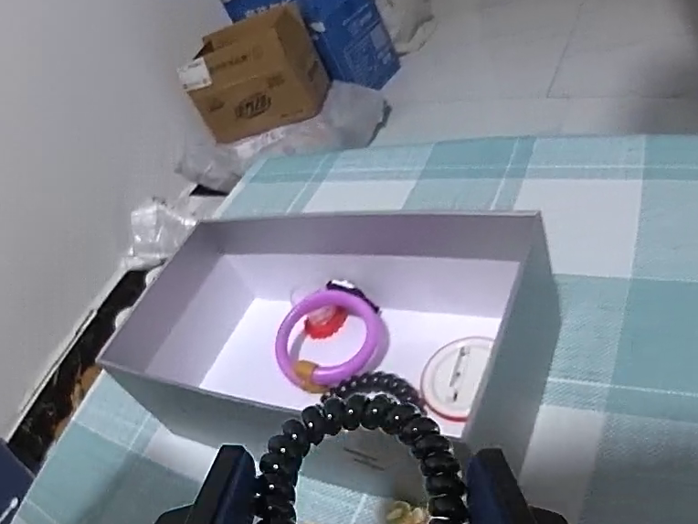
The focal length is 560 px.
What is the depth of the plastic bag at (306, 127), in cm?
129.4
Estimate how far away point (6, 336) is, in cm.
94.2
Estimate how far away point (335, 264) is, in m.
0.271
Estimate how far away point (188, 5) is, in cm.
117.0
